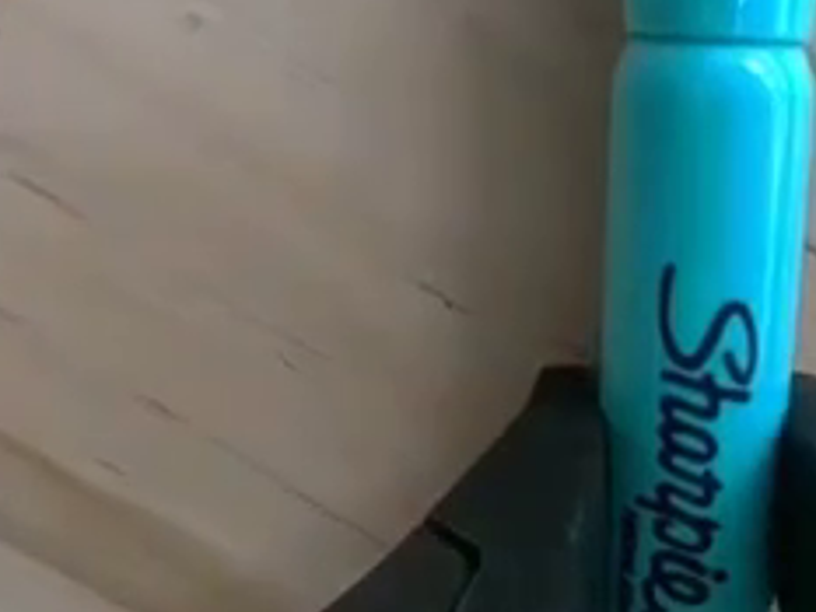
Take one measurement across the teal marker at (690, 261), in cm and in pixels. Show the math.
True span: about 1.5 cm
Opposite edges: (606, 255), (801, 269)
Span in the image = sqrt((801 - 606)^2 + (269 - 255)^2) = 196 px
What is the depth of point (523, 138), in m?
0.09
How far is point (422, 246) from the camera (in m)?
0.09
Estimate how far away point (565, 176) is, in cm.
9.2
